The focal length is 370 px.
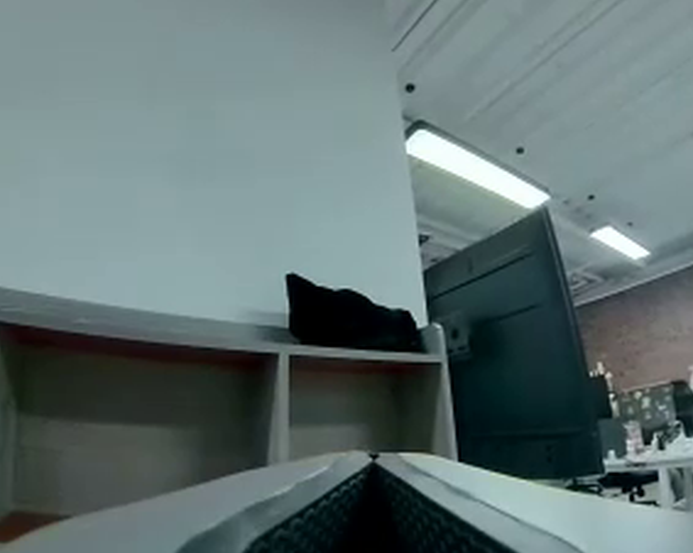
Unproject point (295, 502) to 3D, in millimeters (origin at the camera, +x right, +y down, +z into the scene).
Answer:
(-13, 54, 80)

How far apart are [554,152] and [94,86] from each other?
111.35 inches

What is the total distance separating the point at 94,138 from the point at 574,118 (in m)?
2.64

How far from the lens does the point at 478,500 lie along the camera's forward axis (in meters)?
0.08

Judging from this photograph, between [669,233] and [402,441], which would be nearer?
[402,441]

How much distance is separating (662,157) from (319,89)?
3.17 metres

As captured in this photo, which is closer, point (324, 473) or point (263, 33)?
point (324, 473)

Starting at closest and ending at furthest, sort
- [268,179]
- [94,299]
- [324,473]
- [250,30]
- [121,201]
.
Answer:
[324,473] < [94,299] < [121,201] < [268,179] < [250,30]

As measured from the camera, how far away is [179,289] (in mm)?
513

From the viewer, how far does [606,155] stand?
2.42 meters

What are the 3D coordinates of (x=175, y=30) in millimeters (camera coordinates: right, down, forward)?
(-367, -515, 654)

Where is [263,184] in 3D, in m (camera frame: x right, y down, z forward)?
(-0.151, -0.165, 0.646)

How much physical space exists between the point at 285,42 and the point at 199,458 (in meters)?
0.90

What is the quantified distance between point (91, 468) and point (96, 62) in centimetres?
65.7

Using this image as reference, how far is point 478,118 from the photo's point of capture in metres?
2.15

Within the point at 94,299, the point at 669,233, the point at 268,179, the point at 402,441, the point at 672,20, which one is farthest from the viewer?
the point at 669,233

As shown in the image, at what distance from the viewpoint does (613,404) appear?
6.480 ft

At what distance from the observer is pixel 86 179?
0.48 m

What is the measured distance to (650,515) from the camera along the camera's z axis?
0.191 feet

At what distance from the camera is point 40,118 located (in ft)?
1.53

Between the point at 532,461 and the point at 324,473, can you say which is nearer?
the point at 324,473

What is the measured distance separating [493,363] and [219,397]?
0.79 metres

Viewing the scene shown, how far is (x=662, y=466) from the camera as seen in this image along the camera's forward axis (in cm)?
154.3
